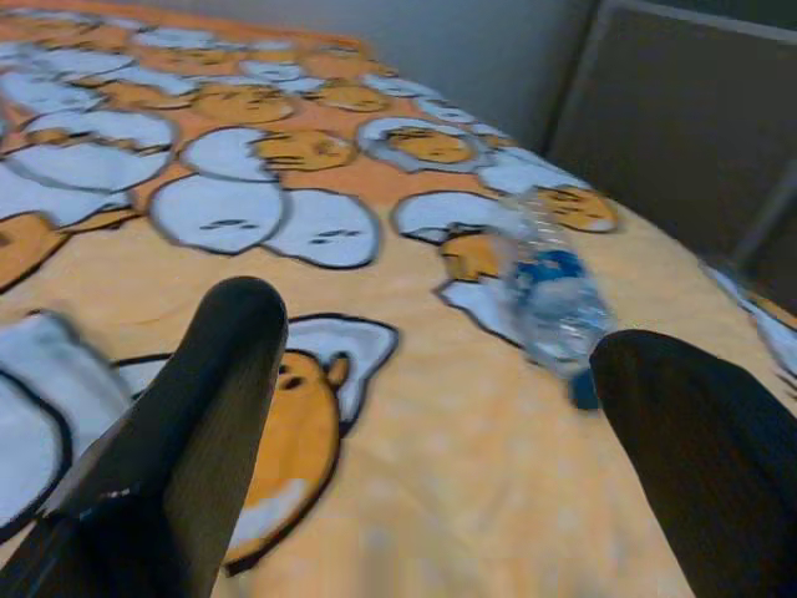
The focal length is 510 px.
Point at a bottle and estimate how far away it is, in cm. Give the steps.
Position in the image: (561, 317)
Opposite edges: (513, 323), (593, 280)
Span in pixels = sqrt((593 - 513)^2 + (323 - 280)^2) = 91 px
Physical span: about 6.3 cm
Depth = focal length * physical span / span in pixels = 510 * 6.3 / 91 = 35.3 cm
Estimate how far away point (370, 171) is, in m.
0.55
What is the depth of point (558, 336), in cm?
34.0
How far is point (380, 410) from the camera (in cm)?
28.0
